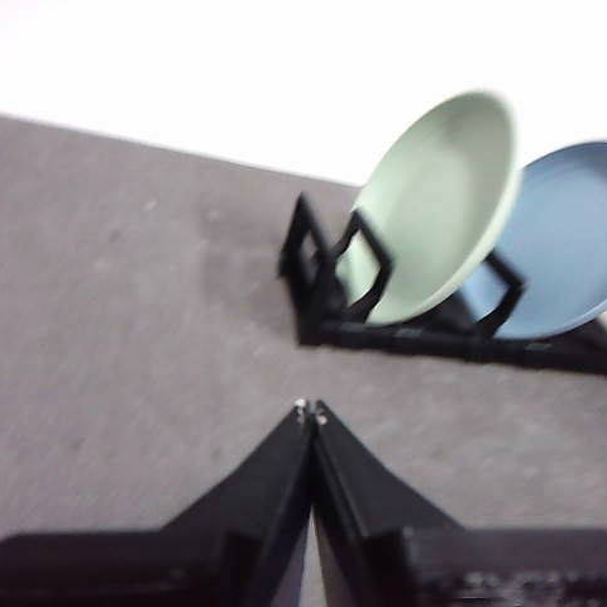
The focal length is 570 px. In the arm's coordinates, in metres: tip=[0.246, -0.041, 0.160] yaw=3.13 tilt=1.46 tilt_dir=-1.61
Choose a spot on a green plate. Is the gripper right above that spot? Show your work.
Green plate: at (436, 205)
Spot straight below the gripper: below the picture
Gap right in the picture ≈ 0.119 m
Gap up in the picture ≈ 0.366 m
Picture right, in the arm's axes = (cos(yaw), sin(yaw)) = (cos(3.13), sin(3.13)) = (-1.000, 0.012)
Picture up, in the arm's axes = (-sin(yaw), cos(yaw)) = (-0.012, -1.000)
Move = gap right × picture right + gap up × picture up = 0.119 × (-1.000, 0.012) + 0.366 × (-0.012, -1.000) = (-0.123, -0.365) m
Target = tip + move = (0.246, -0.041) + (-0.123, -0.365) = (0.123, -0.406) m
Distance to move = √((-0.123)² + (-0.365)²) = 0.385 m
Lined up (within 0.02 m)? 0.385 ≥ 0.02, so no
